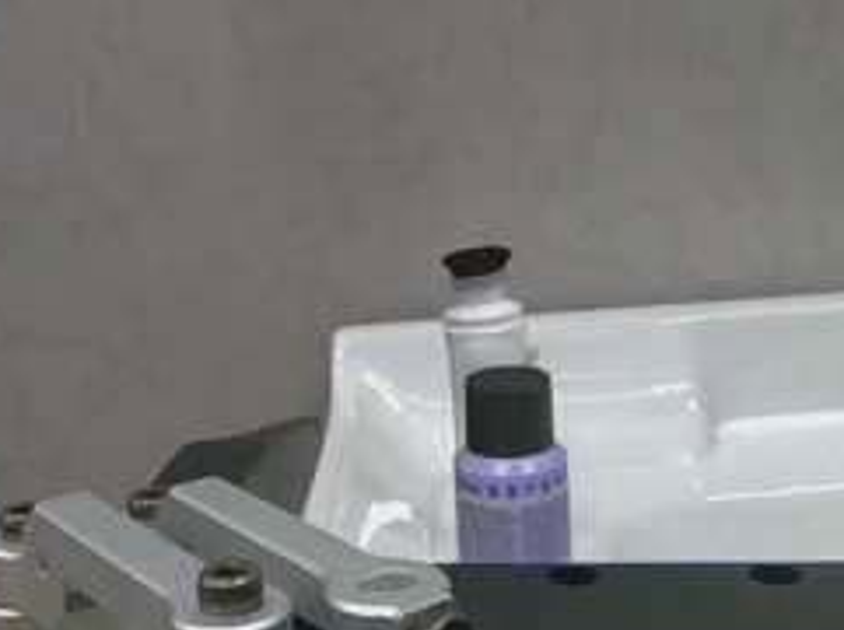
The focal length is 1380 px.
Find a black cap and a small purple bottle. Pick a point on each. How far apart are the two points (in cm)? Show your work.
Black cap: at (509, 397), depth ≈ 51.5 cm
Small purple bottle: at (509, 467), depth ≈ 51.4 cm
Offset across the image ≈ 2.6 cm
Depth offset = 51.5 - 51.4 = 0.1 cm
Distance = √(offset across the image² + depth offset²) = √(2.6² + 0.1²) = 2.6 cm
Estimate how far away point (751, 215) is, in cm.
84.8
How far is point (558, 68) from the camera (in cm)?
82.7
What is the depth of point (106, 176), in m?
0.81
